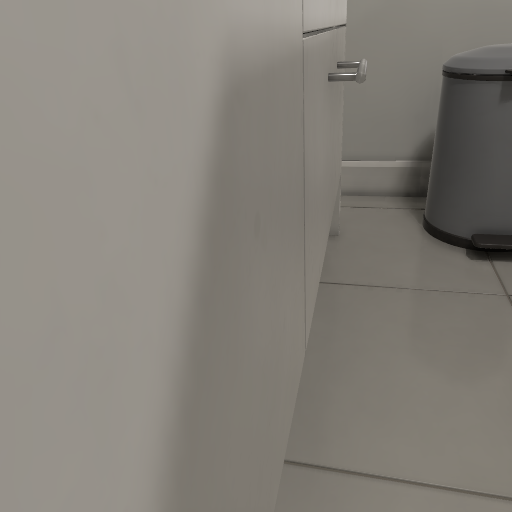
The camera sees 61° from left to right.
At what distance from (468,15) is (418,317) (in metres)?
0.75

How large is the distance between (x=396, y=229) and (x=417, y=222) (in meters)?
0.07

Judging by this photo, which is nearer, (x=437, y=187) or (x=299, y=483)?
(x=299, y=483)

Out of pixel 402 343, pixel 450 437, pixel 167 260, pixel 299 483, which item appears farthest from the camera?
pixel 402 343

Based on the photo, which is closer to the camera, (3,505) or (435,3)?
(3,505)

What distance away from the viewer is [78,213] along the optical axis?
0.242ft

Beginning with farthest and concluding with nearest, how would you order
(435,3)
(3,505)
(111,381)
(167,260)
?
(435,3) > (167,260) > (111,381) > (3,505)

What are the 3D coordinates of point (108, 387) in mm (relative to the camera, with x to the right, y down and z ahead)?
(-29, 26, 86)

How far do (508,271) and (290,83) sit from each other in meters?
0.76

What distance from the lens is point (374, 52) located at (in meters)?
1.09

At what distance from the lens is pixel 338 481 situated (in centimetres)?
48.2

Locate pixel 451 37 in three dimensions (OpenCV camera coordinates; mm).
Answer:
(466, -521, 1040)

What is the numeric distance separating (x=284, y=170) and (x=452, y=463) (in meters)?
0.42

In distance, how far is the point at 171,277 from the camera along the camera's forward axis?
0.368 ft

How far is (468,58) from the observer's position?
82.0cm

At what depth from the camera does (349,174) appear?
4.051 ft

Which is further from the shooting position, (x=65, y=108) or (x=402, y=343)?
(x=402, y=343)

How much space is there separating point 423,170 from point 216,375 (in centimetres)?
116.4

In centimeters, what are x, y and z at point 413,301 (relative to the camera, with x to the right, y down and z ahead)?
(28.0, 8.1, 77.7)

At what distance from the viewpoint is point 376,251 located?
0.95m

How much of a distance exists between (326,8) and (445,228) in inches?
25.01

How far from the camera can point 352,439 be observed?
52.9 cm

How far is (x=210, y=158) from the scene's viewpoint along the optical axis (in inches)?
5.35
